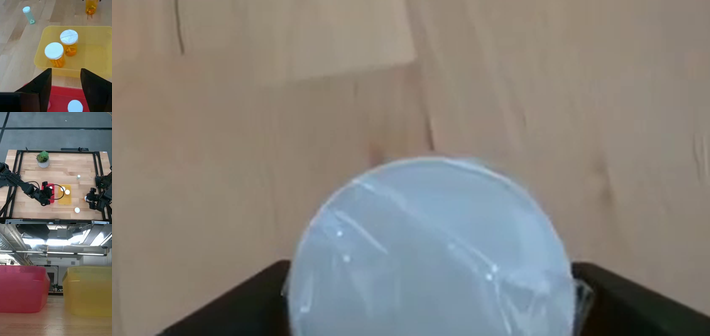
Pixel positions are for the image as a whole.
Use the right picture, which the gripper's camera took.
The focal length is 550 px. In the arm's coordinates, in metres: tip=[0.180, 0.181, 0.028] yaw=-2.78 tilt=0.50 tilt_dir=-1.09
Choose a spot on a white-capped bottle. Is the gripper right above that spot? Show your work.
White-capped bottle: at (430, 297)
Where the gripper would land: (440, 284)
Error right in the picture ≈ -0.003 m
Error up in the picture ≈ -0.001 m
Picture right, in the arm's axes = (cos(yaw), sin(yaw)) = (cos(-2.78), sin(-2.78)) = (-0.935, -0.354)
Picture up, in the arm's axes = (-sin(yaw), cos(yaw)) = (0.354, -0.935)
Move = error right × picture right + error up × picture up = -0.003 × (-0.935, -0.354) + (-0.001) × (0.354, -0.935) = (0.002, 0.002) m
New position = tip + move = (0.180, 0.181) + (0.002, 0.002) = (0.182, 0.183) m
Distance to move = √(0.002² + 0.002²) = 0.003 m
Lined up (within 0.02 m)? 0.003 < 0.02, so yes
